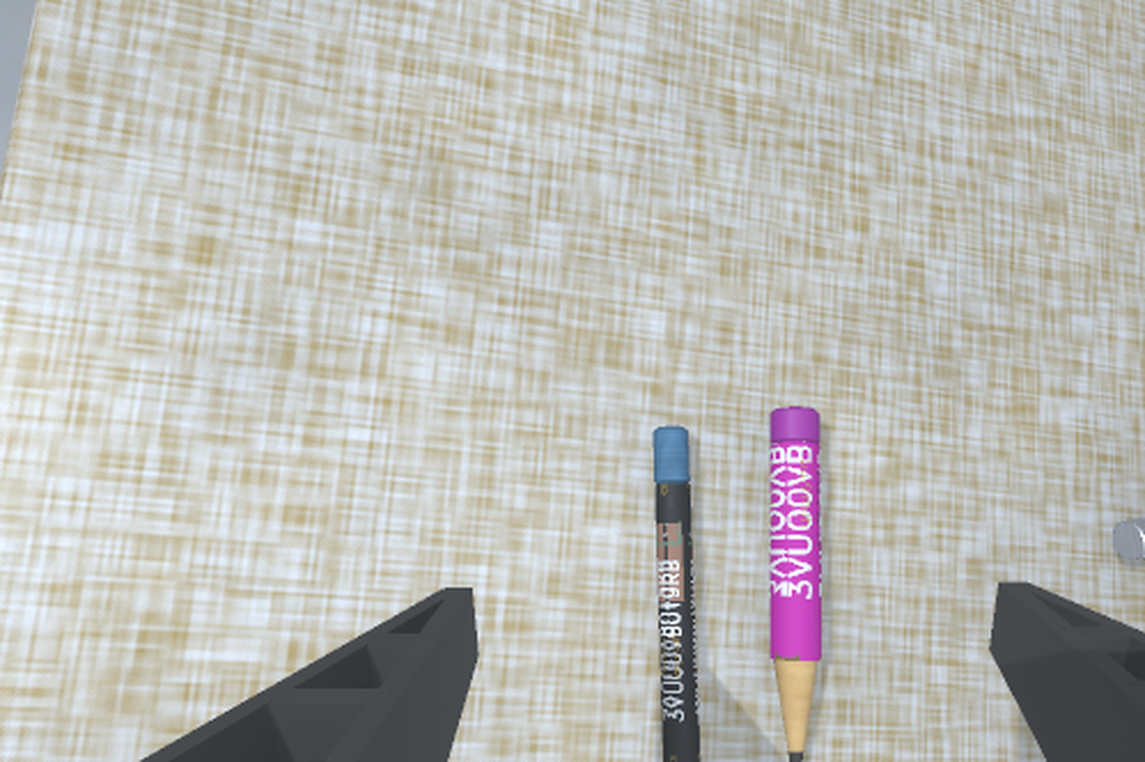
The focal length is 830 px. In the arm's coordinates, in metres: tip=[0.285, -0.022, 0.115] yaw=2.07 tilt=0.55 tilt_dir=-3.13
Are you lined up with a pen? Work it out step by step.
Pen: pixel (680, 712)
Going straight down, the gripper lands at: (618, 603)
Offset right in the image ≈ 0.013 m
Offset up in the image ≈ -0.026 m
Image right, in the arm's axes = (cos(yaw), sin(yaw)) = (cos(2.07), sin(2.07)) = (-0.479, 0.878)
Image up, in the arm's axes = (-sin(yaw), cos(yaw)) = (-0.878, -0.479)
Move = offset right × image right + offset up × image up = 0.013 × (-0.479, 0.878) + (-0.026) × (-0.878, -0.479) = (0.017, 0.024) m
New position = tip + move = (0.285, -0.022) + (0.017, 0.024) = (0.302, 0.002) m
Distance to move = √(0.017² + 0.024²) = 0.029 m
Lined up (within 0.02 m)? 0.029 ≥ 0.02, so no
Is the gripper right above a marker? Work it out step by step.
Marker: pixel (795, 568)
Going straight down, the gripper lands at: (618, 603)
Offset right in the image ≈ 0.042 m
Offset up in the image ≈ 0.009 m
Image right, in the arm's axes = (cos(yaw), sin(yaw)) = (cos(2.07), sin(2.07)) = (-0.479, 0.878)
Image up, in the arm's axes = (-sin(yaw), cos(yaw)) = (-0.878, -0.479)
Move = offset right × image right + offset up × image up = 0.042 × (-0.479, 0.878) + 0.009 × (-0.878, -0.479) = (-0.028, 0.033) m
New position = tip + move = (0.285, -0.022) + (-0.028, 0.033) = (0.257, 0.011) m
Distance to move = √((-0.028)² + 0.033²) = 0.043 m
Lined up (within 0.02 m)? 0.043 ≥ 0.02, so no
